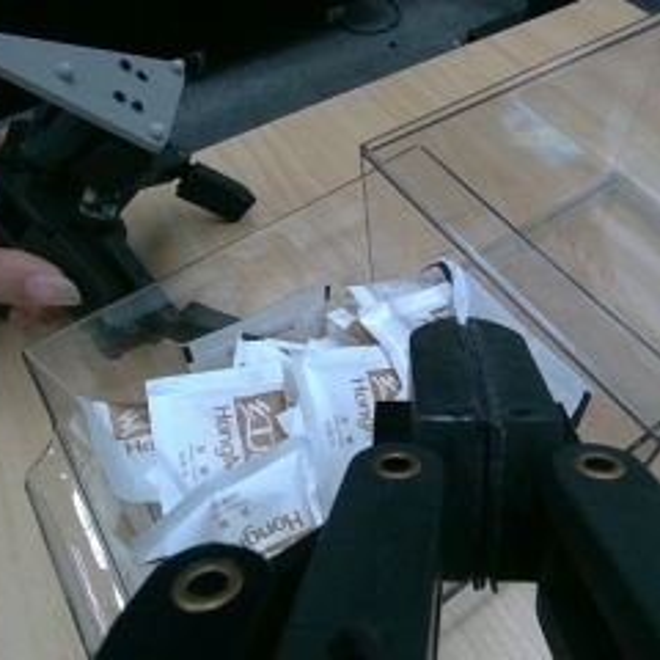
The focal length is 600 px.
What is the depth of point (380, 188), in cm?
23.6
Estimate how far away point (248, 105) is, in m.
1.419
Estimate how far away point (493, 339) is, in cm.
11.4
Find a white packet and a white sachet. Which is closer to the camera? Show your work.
White packet: at (254, 507), depth: about 19.2 cm
White sachet: at (218, 408), depth: about 22.0 cm
Comparison: 19.2 < 22.0
Answer: white packet
